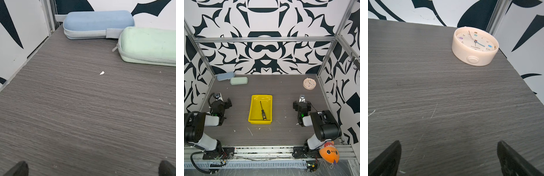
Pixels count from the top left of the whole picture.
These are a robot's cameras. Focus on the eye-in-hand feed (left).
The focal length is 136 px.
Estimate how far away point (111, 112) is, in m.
0.201
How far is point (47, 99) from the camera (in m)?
0.224
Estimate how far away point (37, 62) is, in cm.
29.2
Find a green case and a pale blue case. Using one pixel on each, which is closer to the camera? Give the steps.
Green case: at (165, 46), depth ~ 25.3 cm
Pale blue case: at (97, 21), depth ~ 33.3 cm
Compare the depths: 25.3 < 33.3
Closer: green case
